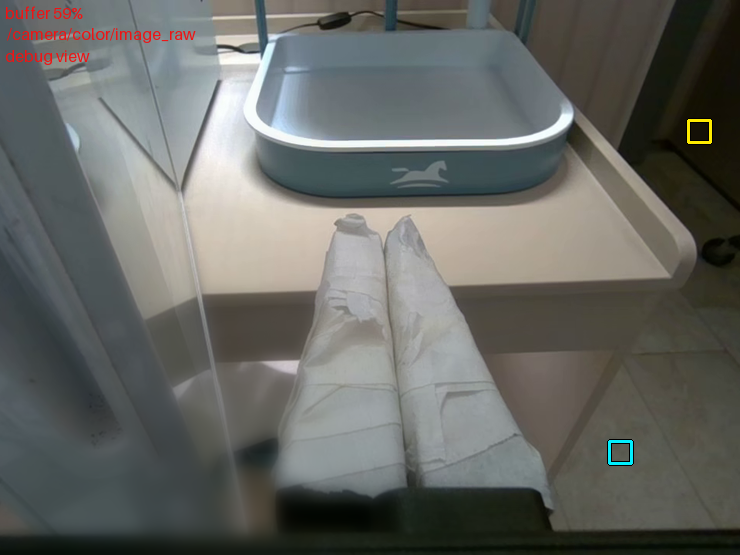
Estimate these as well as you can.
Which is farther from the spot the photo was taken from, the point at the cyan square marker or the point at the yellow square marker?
the point at the yellow square marker

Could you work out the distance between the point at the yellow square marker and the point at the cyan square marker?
1.590 m

